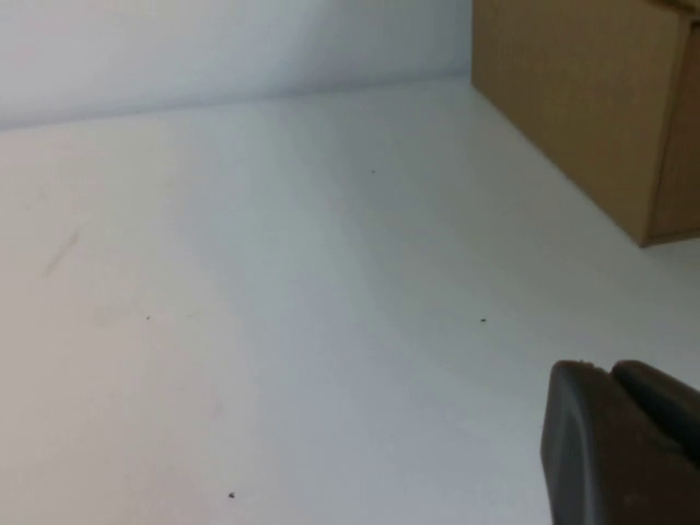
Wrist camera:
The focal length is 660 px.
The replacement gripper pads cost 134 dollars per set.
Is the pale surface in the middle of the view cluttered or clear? Clear, apart from small marks
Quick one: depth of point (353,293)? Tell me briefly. 15.6 inches or so.
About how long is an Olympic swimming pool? An Olympic swimming pool is 50 metres long.
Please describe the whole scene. A wide, pale surface with a few small dark specks and faint smudges fills most of the view, with a light wall behind it. A brown, box-like object stands at the upper right. Part of a dark gripper shows at the lower right.
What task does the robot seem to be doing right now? No clear task is visible, as the gripper isn't seen handling anything.
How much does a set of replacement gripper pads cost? A set of replacement gripper pads costs 134 dollars.
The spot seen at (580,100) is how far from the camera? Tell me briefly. Close to 17.5 inches.
